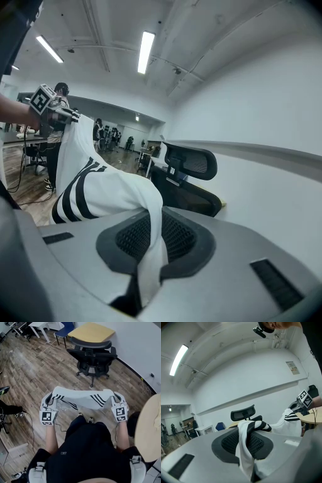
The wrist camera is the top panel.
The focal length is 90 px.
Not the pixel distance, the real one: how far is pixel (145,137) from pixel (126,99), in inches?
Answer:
About 117.9in.
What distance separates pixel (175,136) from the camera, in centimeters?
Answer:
About 286.6cm.
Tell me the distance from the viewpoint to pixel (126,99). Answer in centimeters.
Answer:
About 308.5cm.
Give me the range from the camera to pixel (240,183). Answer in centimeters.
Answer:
About 90.7cm.
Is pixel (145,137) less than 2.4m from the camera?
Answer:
No.
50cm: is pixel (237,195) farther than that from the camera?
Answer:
Yes.
